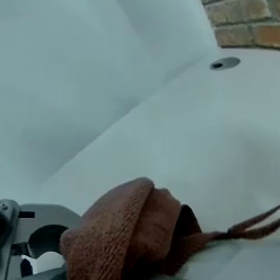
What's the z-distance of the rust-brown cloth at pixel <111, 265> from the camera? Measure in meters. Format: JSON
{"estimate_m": 0.062}
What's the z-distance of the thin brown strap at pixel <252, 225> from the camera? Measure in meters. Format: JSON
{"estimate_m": 0.132}
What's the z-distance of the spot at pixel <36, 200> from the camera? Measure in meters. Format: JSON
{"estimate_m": 0.342}
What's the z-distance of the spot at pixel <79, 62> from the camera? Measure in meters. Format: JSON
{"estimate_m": 0.376}
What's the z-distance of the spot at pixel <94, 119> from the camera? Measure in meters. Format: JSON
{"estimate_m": 0.426}
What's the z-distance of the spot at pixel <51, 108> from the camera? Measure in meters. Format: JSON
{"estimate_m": 0.387}
